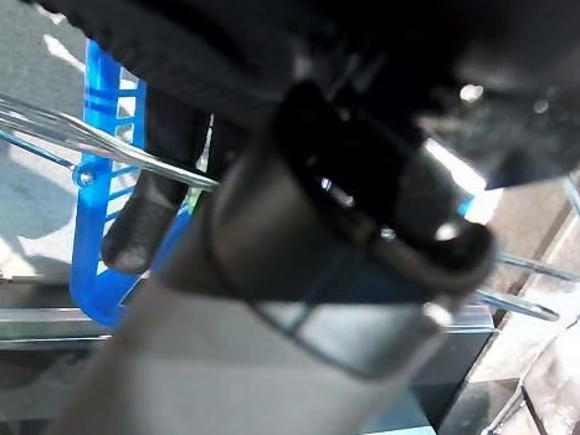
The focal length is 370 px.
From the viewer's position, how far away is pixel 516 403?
2.301 feet

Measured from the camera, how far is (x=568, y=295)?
0.58m

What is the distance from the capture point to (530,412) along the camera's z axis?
2.202ft

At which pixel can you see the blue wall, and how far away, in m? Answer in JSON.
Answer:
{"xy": [93, 174], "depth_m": 0.241}

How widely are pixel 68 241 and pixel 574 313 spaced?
2.669ft

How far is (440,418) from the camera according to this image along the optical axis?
694 mm

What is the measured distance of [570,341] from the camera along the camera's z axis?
631mm

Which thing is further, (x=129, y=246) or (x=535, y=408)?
(x=535, y=408)

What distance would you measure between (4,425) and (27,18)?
1.610 ft

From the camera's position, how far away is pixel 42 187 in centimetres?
47.9

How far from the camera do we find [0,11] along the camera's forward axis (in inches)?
15.82

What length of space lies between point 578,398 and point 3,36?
96.9cm

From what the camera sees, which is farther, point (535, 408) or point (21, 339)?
point (535, 408)

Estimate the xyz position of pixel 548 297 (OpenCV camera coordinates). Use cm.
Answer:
(42.4, 13.0, 58.0)

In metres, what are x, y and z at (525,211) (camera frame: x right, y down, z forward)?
(0.377, -0.009, 0.584)

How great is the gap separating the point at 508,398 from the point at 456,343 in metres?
0.26

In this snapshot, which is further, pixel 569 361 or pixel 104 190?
pixel 569 361

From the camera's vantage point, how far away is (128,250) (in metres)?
0.11
